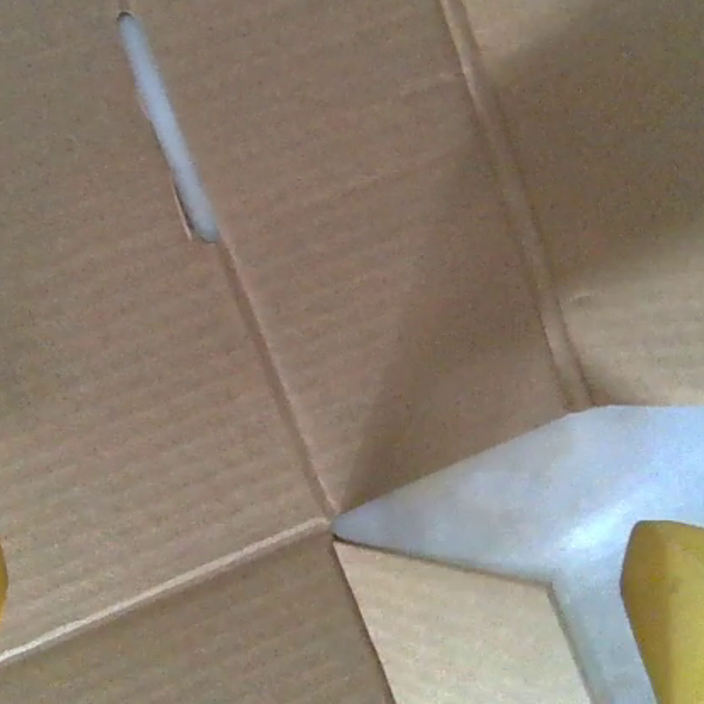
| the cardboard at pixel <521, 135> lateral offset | Right: 0.04 meters. |
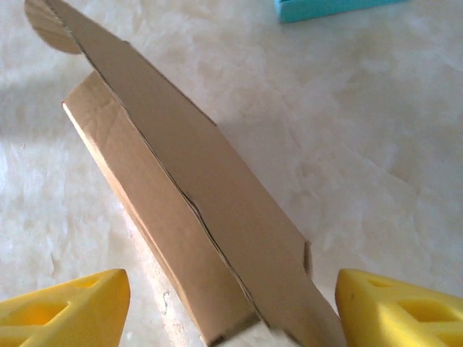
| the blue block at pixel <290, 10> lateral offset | Right: 0.06 meters. |
